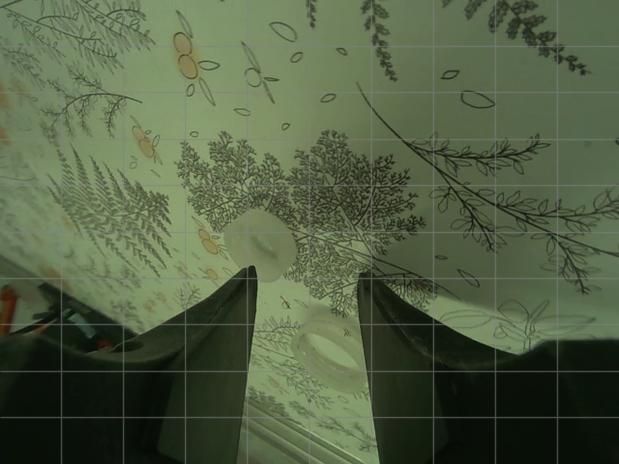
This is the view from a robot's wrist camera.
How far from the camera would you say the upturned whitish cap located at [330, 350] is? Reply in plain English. The upturned whitish cap located at [330, 350] is at a depth of 8 in.
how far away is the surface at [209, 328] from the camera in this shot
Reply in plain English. Relative to the camera, the surface at [209, 328] sits at a depth of 3 in.
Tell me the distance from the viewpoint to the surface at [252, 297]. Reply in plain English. The camera's distance to the surface at [252, 297] comes out to 5 in.
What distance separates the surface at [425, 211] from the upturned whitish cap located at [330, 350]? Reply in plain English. The direct distance between the surface at [425, 211] and the upturned whitish cap located at [330, 350] works out to 4 in.
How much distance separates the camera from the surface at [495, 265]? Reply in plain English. Relative to the camera, the surface at [495, 265] sits at a depth of 5 in.
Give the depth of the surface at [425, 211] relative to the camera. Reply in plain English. From the lens, the surface at [425, 211] is about 5 in away.
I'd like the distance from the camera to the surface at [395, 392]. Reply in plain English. Measured from the camera, the surface at [395, 392] is 3 in away.
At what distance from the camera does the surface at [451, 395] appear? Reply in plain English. The distance from the camera to the surface at [451, 395] is 2 in.
